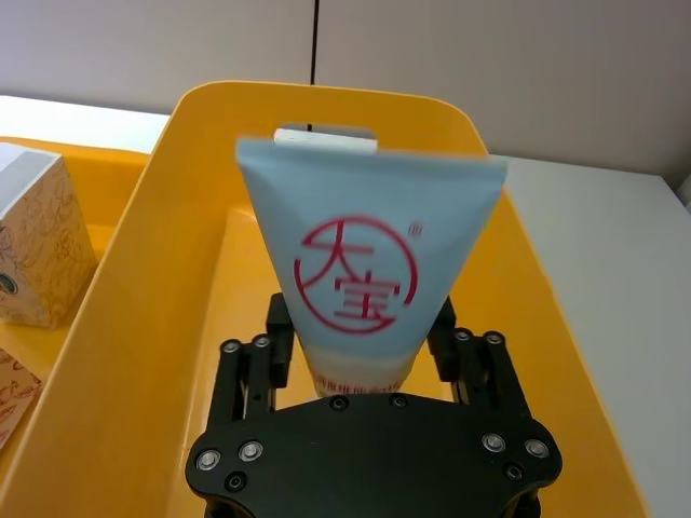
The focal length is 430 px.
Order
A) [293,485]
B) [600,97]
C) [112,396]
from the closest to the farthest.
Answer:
[293,485]
[112,396]
[600,97]

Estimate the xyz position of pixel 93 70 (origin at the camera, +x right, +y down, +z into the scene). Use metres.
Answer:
(-0.250, -0.184, 0.413)

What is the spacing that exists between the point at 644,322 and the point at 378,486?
0.31 m

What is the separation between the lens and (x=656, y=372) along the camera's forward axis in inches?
11.34

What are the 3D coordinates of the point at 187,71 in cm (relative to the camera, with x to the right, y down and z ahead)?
(-15.4, -17.8, 40.4)

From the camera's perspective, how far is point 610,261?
35.7 centimetres

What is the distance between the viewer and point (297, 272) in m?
0.12

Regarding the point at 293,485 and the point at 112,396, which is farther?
the point at 112,396

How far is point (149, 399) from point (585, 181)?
0.43 metres

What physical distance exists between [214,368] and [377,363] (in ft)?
0.49

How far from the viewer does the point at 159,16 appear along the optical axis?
0.37 meters

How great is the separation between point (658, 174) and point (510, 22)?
0.24m

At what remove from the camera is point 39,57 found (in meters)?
0.41

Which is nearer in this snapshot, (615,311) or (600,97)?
(615,311)

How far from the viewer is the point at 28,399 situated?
0.23 metres

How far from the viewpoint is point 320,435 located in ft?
0.35

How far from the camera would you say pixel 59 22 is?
38.1cm

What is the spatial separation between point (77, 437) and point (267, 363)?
2.73 inches

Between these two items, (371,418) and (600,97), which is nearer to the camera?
(371,418)

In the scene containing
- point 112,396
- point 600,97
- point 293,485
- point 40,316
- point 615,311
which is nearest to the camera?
point 293,485

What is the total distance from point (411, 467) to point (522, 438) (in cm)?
3.0

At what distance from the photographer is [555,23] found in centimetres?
34.1

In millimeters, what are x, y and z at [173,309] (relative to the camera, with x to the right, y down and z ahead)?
(-98, 29, 239)
